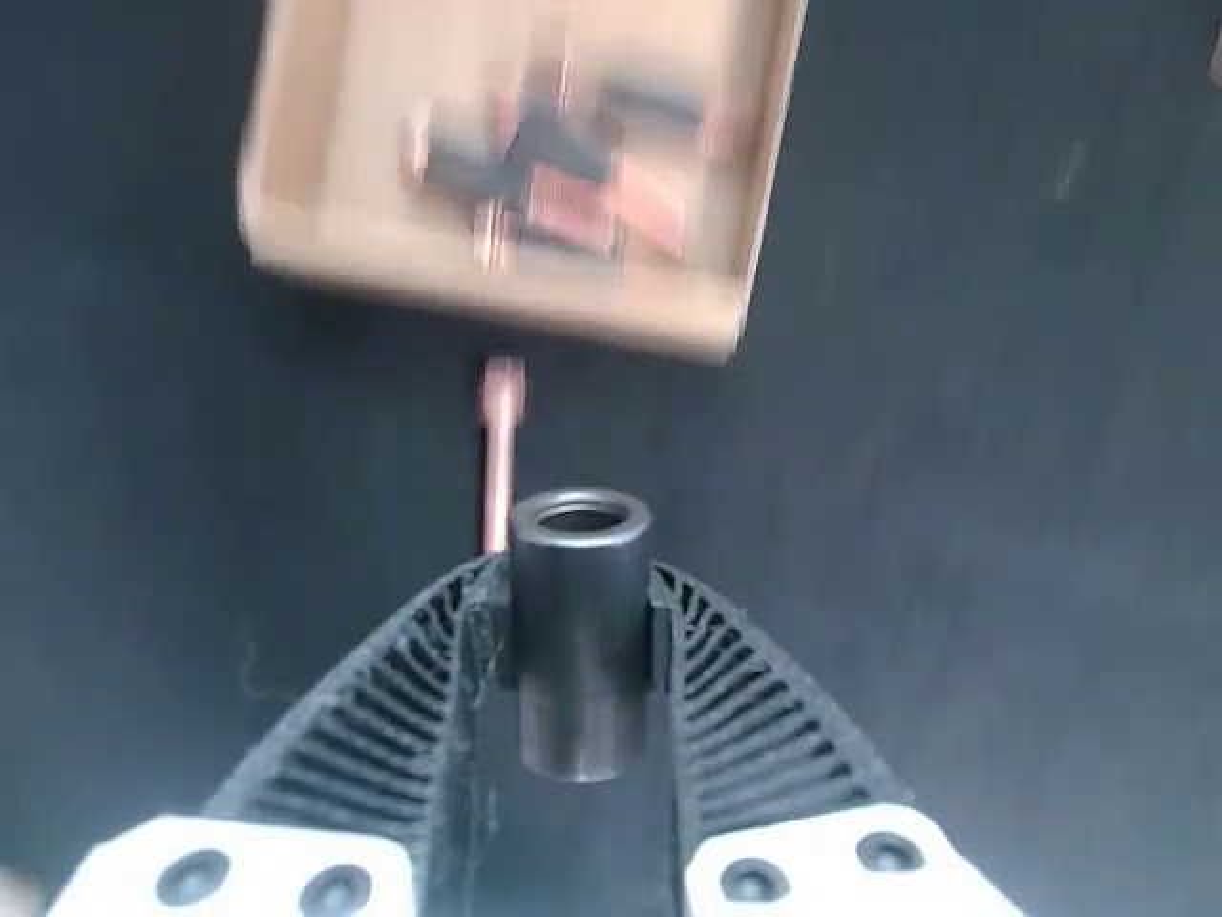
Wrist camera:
Okay, and how long is the black sleeve, in inches? Answer in a sentence.
Answer:
A ruler laid along the black sleeve would read about 1.7 in.
How far from the camera would you say the black sleeve is, in inches? Answer in a sentence.
Answer:
The estimated depth of the black sleeve from the camera is 4.7 in.
How wide is the black sleeve from the gripper's point of view, in inches? Answer in a sentence.
Answer:
Side to side, the width of the black sleeve is about 0.8 in.
